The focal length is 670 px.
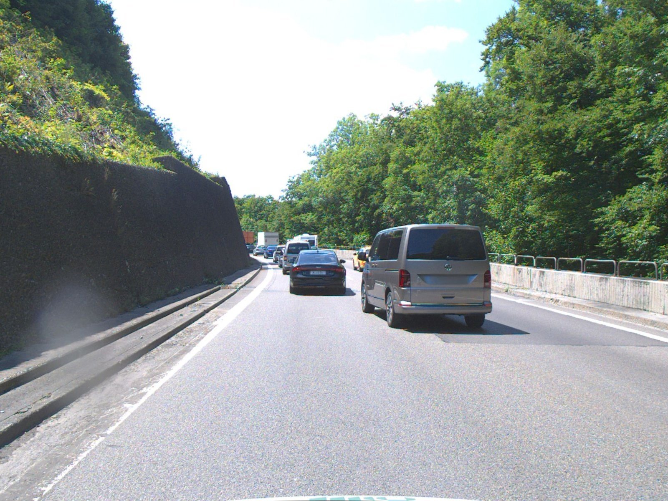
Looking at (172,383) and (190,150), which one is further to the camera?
(190,150)

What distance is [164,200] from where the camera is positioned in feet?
66.8

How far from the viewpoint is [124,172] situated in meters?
16.4

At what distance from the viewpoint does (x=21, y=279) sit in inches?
348

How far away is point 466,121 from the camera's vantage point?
5074cm

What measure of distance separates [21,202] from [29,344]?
86.8 inches

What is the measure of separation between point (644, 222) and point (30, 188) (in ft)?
67.9

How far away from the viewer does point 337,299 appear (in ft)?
64.0

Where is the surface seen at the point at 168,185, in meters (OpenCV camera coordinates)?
(-5.37, -2.02, 21.82)

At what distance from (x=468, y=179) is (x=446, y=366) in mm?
39396

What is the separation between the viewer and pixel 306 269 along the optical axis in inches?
839

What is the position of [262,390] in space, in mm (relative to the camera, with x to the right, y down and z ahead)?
(-754, 1416, 7140)

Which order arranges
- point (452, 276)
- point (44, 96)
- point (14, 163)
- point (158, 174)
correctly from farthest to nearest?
1. point (44, 96)
2. point (158, 174)
3. point (452, 276)
4. point (14, 163)

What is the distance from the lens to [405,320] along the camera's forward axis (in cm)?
1249

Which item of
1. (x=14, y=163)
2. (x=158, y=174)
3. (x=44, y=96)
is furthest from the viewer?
(x=44, y=96)

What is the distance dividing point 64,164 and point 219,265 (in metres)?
17.1

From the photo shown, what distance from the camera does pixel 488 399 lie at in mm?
6866

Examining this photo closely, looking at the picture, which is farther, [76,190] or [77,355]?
[76,190]

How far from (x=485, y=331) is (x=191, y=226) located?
14.2 metres

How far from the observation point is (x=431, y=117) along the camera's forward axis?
178 feet

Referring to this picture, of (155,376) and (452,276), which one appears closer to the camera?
(155,376)

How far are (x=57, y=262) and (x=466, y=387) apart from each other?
6500 millimetres

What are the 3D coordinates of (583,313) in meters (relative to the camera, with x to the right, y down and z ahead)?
(6.03, 1.45, 16.32)
